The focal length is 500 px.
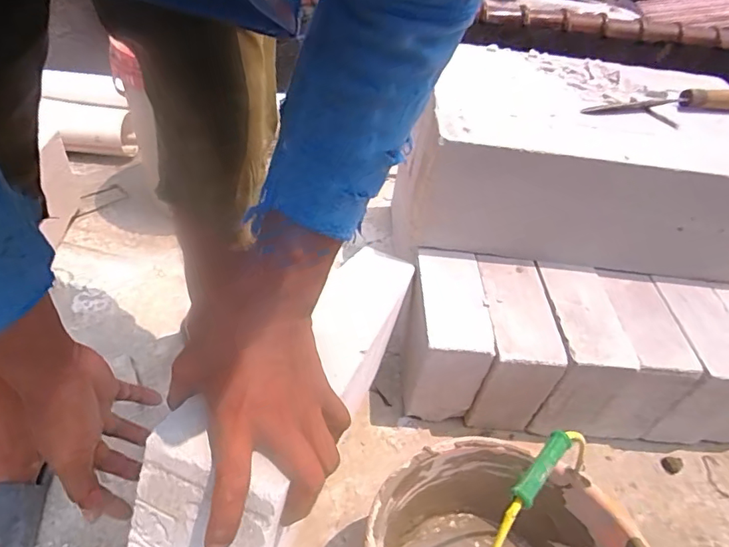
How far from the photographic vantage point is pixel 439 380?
30.52 inches

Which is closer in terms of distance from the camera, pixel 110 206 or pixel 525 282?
pixel 525 282

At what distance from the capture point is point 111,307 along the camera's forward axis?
933 millimetres

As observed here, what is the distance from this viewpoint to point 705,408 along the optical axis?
0.82m

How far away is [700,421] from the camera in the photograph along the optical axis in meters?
0.85

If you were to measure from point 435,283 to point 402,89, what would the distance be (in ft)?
1.67

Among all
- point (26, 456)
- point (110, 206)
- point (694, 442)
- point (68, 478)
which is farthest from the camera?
point (110, 206)

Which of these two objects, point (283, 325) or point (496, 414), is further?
point (496, 414)

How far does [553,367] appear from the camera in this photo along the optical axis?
72.7cm

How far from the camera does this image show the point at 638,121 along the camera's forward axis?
84.8 cm

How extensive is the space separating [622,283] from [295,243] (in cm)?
73.7

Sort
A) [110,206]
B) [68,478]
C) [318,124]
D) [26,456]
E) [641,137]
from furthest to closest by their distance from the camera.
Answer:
[110,206], [641,137], [26,456], [68,478], [318,124]

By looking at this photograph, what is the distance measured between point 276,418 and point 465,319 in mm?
482

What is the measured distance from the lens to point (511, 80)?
3.020 feet

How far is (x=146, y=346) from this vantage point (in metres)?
0.88

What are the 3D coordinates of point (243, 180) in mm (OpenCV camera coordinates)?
(-125, -96, 507)

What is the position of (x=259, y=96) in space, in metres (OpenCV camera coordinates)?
(-0.106, -0.178, 0.495)

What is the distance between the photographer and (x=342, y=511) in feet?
2.40

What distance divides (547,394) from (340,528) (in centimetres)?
37.1

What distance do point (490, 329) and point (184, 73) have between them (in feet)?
1.75

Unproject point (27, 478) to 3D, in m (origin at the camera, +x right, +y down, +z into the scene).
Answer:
(-0.453, 0.276, 0.642)

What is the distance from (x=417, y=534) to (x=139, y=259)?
76.3 centimetres

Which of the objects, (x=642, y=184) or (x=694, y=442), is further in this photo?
(x=694, y=442)
